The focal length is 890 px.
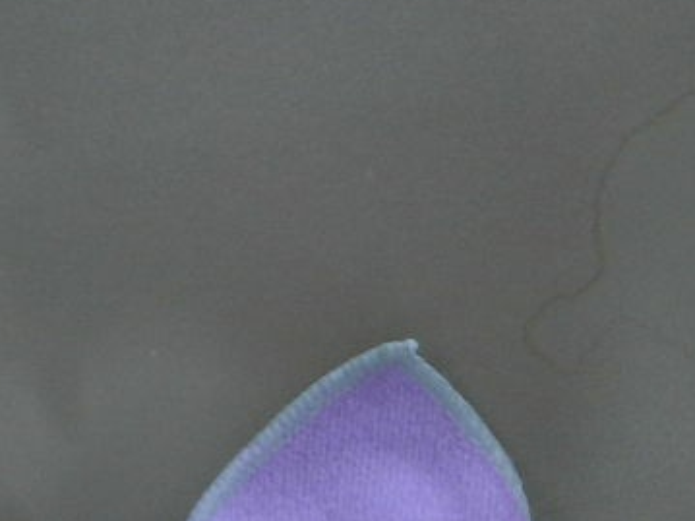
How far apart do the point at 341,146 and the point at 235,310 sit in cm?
4.8

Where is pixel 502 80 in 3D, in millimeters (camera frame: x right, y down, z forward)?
(35, -41, 209)

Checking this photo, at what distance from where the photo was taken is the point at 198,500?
226mm

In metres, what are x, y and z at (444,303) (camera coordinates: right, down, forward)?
(0.023, 0.010, 0.217)

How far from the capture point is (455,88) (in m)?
0.21

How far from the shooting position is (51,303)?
0.717 feet

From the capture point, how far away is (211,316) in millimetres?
219

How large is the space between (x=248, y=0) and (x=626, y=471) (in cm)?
14.2

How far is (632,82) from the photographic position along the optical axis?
0.684ft

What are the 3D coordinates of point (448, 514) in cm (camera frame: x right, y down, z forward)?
(2.3, 5.8, 21.4)

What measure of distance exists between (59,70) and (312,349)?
9.2cm

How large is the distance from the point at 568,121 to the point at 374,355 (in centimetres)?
7.0

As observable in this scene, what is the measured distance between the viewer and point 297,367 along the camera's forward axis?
0.22m

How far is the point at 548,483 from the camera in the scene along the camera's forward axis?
0.735 feet

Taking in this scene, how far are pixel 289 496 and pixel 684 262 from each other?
10.6 cm

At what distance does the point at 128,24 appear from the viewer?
208mm

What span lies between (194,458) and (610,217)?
0.12 metres

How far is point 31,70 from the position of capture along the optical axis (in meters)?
0.21
